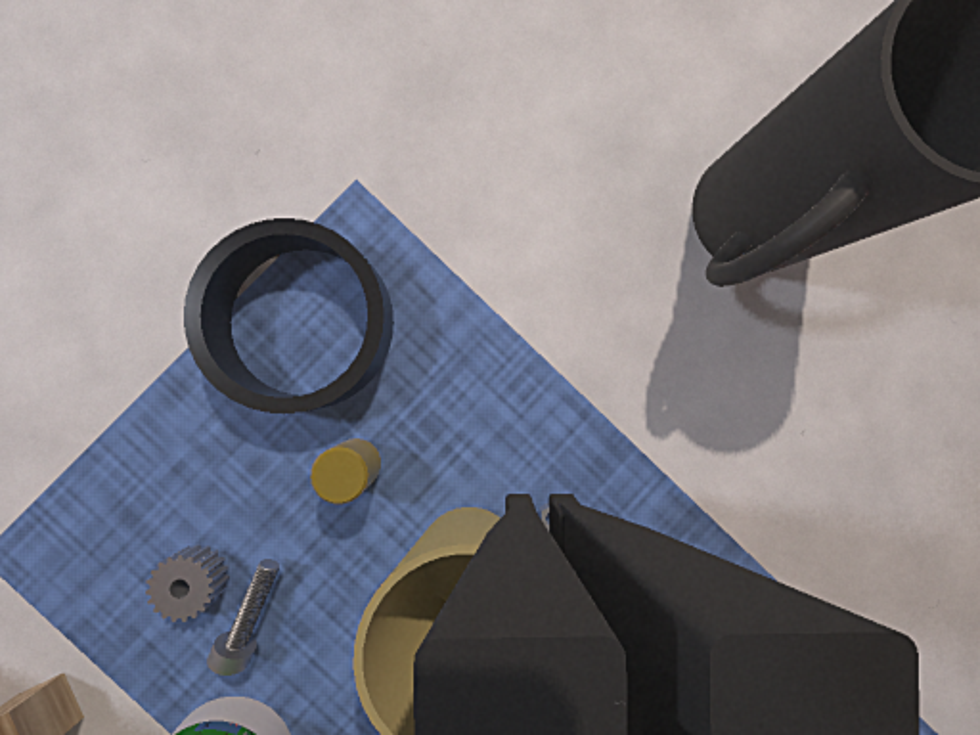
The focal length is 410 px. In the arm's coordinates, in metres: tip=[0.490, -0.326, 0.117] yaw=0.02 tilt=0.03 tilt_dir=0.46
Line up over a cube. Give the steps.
Cube: pixel (41, 709)
Where the gripper would land: (516, 467)
Error right in the image ≈ -0.224 m
Error up in the image ≈ -0.106 m
Image right, in the arm's axes = (cos(yaw), sin(yaw)) = (cos(0.02), sin(0.02)) = (1.000, 0.020)
Image up, in the arm's axes = (-sin(yaw), cos(yaw)) = (-0.020, 1.000)
Move = error right × image right + error up × image up = -0.224 × (1.000, 0.020) + (-0.106) × (-0.020, 1.000) = (-0.222, -0.110) m
Goal = tip + move = (0.490, -0.326) + (-0.222, -0.110) = (0.268, -0.436) m
Distance to move = √((-0.222)² + (-0.110)²) = 0.248 m
Lined up before the move (within 0.02 m)? 0.248 ≥ 0.02, so no
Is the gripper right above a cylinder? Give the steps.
Cylinder: pixel (345, 471)
Where the gripper would land: (516, 467)
Error right in the image ≈ -0.080 m
Error up in the image ≈ 0.006 m
Image right, in the arm's axes = (cos(yaw), sin(yaw)) = (cos(0.02), sin(0.02)) = (1.000, 0.020)
Image up, in the arm's axes = (-sin(yaw), cos(yaw)) = (-0.020, 1.000)
Move = error right × image right + error up × image up = -0.080 × (1.000, 0.020) + 0.006 × (-0.020, 1.000) = (-0.080, 0.004) m
Goal = tip + move = (0.490, -0.326) + (-0.080, 0.004) = (0.410, -0.322) m
Distance to move = √((-0.080)² + 0.004²) = 0.080 m
Lined up (within 0.02 m)? 0.080 ≥ 0.02, so no
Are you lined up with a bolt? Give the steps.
Bolt: pixel (240, 642)
Where the gripper would land: (516, 467)
Error right in the image ≈ -0.134 m
Error up in the image ≈ -0.078 m
Image right, in the arm's axes = (cos(yaw), sin(yaw)) = (cos(0.02), sin(0.02)) = (1.000, 0.020)
Image up, in the arm's axes = (-sin(yaw), cos(yaw)) = (-0.020, 1.000)
Move = error right × image right + error up × image up = -0.134 × (1.000, 0.020) + (-0.078) × (-0.020, 1.000) = (-0.132, -0.081) m
Goal = tip + move = (0.490, -0.326) + (-0.132, -0.081) = (0.358, -0.407) m
Distance to move = √((-0.132)² + (-0.081)²) = 0.155 m
Lined up (within 0.02 m)? 0.155 ≥ 0.02, so no
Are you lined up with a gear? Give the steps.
Gear: pixel (177, 592)
Where the gripper would land: (516, 467)
Error right in the image ≈ -0.165 m
Error up in the image ≈ -0.056 m
Image right, in the arm's axes = (cos(yaw), sin(yaw)) = (cos(0.02), sin(0.02)) = (1.000, 0.020)
Image up, in the arm's axes = (-sin(yaw), cos(yaw)) = (-0.020, 1.000)
Move = error right × image right + error up × image up = -0.165 × (1.000, 0.020) + (-0.056) × (-0.020, 1.000) = (-0.164, -0.059) m
Goal = tip + move = (0.490, -0.326) + (-0.164, -0.059) = (0.326, -0.385) m
Distance to move = √((-0.164)² + (-0.059)²) = 0.174 m
Lined up (within 0.02 m)? 0.174 ≥ 0.02, so no
